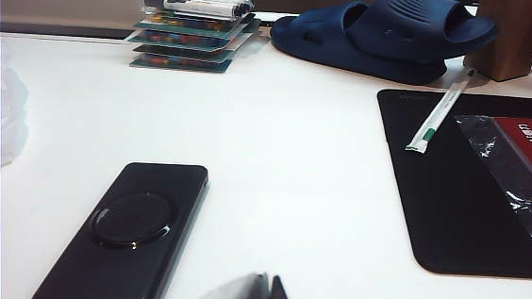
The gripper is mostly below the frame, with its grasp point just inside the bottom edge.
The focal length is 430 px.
Q1. Can you tell me the distance from the gripper's fingers to the power bank?
(A) 317 mm
(B) 216 mm
A1. (B) 216 mm

